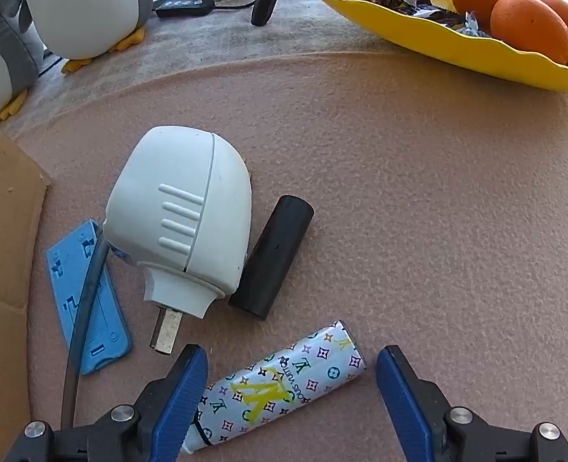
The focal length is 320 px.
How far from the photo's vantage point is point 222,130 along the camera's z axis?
0.180 meters

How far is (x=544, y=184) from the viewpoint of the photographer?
14.3 centimetres

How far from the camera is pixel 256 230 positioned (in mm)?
148

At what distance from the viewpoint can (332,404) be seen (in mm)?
111

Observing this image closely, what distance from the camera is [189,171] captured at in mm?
102

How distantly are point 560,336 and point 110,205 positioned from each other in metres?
0.199

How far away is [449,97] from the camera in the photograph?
0.580 feet

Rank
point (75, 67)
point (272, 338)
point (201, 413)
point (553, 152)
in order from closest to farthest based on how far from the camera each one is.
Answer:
1. point (201, 413)
2. point (272, 338)
3. point (553, 152)
4. point (75, 67)

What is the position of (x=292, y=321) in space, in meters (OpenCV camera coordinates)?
(0.003, 0.037, 0.128)

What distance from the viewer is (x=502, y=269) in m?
0.126

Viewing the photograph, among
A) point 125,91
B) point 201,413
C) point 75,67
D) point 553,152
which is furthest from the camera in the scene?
point 75,67

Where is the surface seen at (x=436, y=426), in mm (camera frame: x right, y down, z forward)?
(39, 48, 64)

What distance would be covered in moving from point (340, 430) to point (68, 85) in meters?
0.363

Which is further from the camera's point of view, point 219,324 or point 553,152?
point 553,152

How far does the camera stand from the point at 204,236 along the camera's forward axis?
0.099 m

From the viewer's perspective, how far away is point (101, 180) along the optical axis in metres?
0.177

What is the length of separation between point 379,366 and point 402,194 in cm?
8.1

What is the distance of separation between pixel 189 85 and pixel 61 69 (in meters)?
0.206

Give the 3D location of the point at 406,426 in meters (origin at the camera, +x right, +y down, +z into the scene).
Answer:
(0.035, 0.054, 0.074)

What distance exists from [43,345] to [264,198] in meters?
0.146

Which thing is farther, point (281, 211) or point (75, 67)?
point (75, 67)

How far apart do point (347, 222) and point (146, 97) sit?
0.566ft

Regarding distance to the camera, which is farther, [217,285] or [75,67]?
[75,67]
